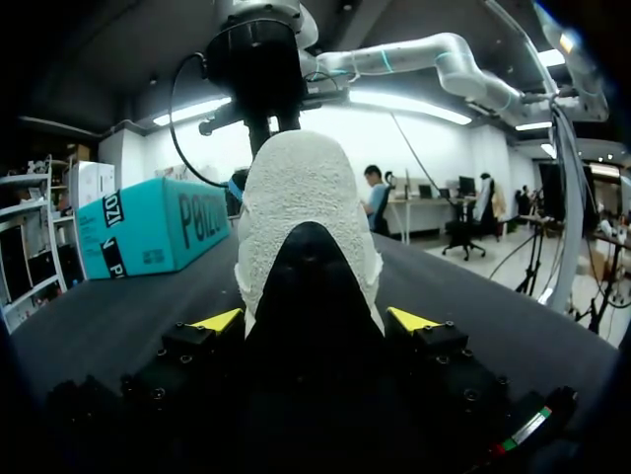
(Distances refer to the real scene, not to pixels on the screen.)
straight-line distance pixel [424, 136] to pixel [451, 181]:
1.07 meters
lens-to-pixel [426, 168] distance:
3.39 meters
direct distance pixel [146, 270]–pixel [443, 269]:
0.45 meters
